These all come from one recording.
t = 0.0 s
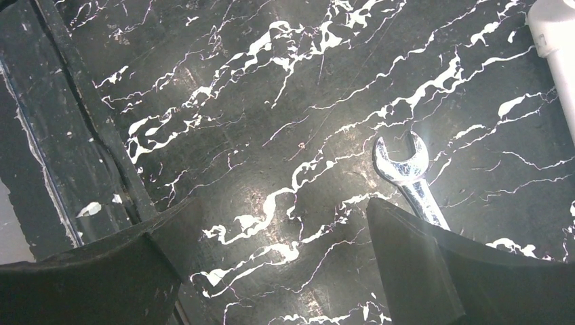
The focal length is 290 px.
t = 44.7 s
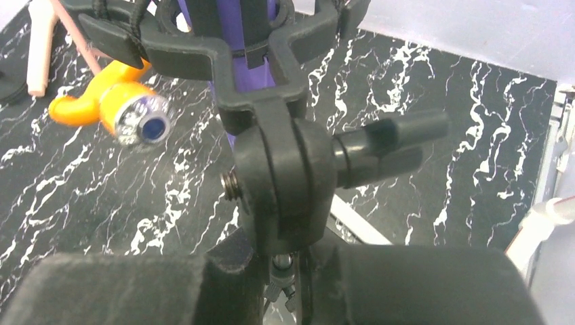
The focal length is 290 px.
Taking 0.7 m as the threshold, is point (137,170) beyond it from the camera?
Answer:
No
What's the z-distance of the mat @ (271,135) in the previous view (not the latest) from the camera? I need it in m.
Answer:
0.290 m
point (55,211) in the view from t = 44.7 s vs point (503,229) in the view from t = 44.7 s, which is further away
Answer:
Point (55,211) in the view from t = 44.7 s
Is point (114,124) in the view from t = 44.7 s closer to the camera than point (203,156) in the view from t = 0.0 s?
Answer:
Yes
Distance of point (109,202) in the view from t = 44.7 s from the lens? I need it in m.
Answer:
0.493 m
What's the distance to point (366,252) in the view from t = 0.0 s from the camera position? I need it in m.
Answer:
0.268 m
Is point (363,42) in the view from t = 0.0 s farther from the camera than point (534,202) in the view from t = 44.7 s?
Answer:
No
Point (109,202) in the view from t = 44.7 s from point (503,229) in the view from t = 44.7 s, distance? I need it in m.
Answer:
0.617 m
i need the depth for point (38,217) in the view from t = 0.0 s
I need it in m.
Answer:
0.321 m
